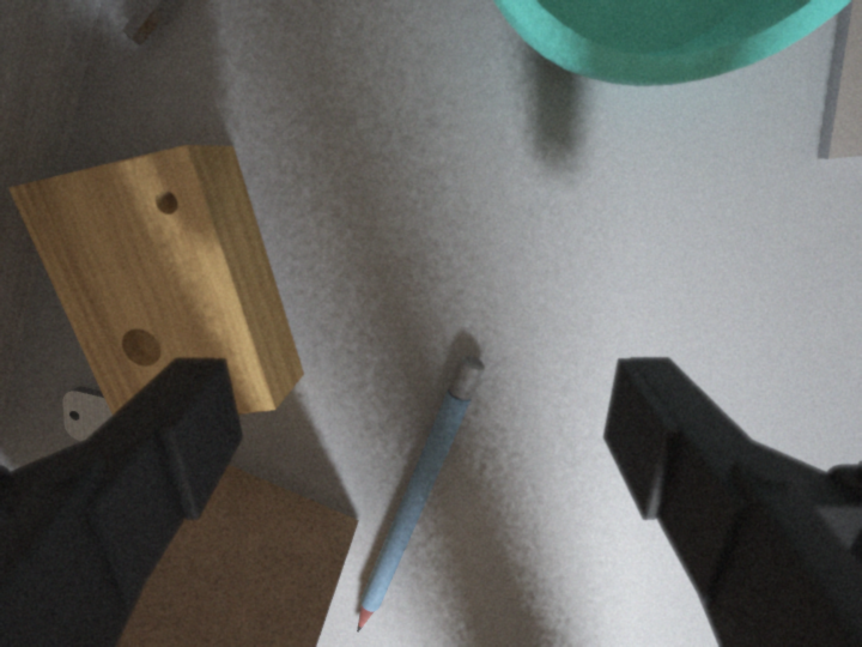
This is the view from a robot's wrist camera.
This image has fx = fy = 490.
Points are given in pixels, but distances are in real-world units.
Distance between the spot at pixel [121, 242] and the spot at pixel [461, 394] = 10.5cm
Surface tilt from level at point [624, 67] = 0 deg
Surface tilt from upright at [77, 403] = 90 deg
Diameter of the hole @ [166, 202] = 0.6cm
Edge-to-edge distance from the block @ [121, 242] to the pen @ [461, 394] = 4.7cm
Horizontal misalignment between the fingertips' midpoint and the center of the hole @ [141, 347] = 8.5cm
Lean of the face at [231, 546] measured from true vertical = 0 deg
